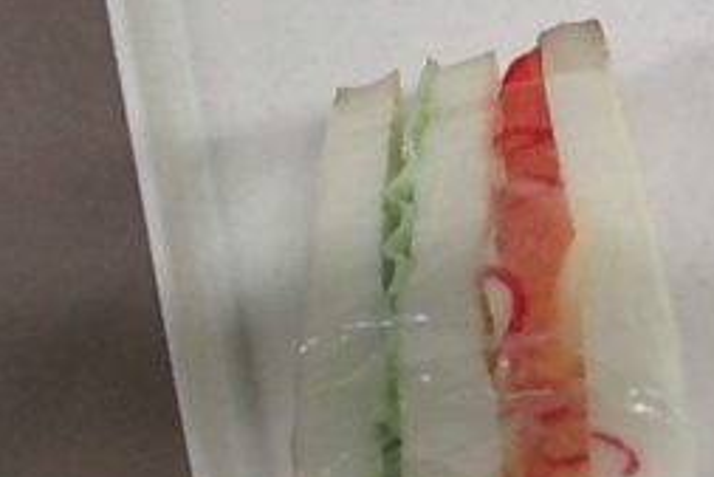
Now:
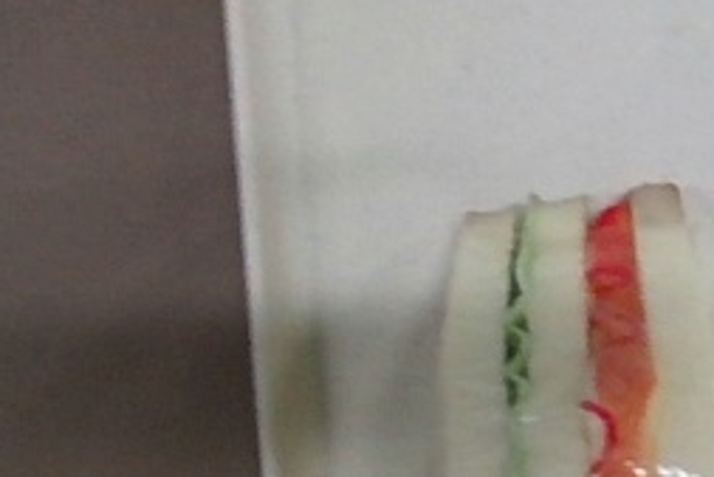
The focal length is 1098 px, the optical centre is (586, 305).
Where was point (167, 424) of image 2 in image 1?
[75, 364]
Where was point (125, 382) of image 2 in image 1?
[24, 322]
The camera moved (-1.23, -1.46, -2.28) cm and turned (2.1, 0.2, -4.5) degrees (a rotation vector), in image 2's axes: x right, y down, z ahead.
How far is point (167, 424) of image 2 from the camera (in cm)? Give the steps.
Same point in image 1: (75, 364)
Lens distortion: small
With the camera's turn undone = (75, 364) rotated by (-2.1, -0.2, 4.5) degrees = (65, 364)
Parallax in x = 65 − 167 = -102 px
Pixels from centre = 65 − 586 = -521 px
Depth = (focal length × move right − pixels from centre × move ahead) / parallax = (1098 × (-1.23) − (-521) × (-2.28)) / (-102) = (-1350.54 − 1187.88) / (-102) = -2538.42 / (-102) = 24.9 cm
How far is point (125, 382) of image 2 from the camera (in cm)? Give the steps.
Same point in image 1: (24, 322)
Lens distortion: small
With the camera's turn undone = (24, 322) rotated by (-2.1, -0.2, 4.5) degrees = (18, 318)
Parallax in x = 18 − 125 = -107 px
Pixels from centre = 18 − 586 = -568 px
Depth = (focal length × move right − pixels from centre × move ahead) / parallax = (1098 × (-1.23) − (-568) × (-2.28)) / (-107) = (-1350.54 − 1295.04) / (-107) = -2645.58 / (-107) = 24.7 cm
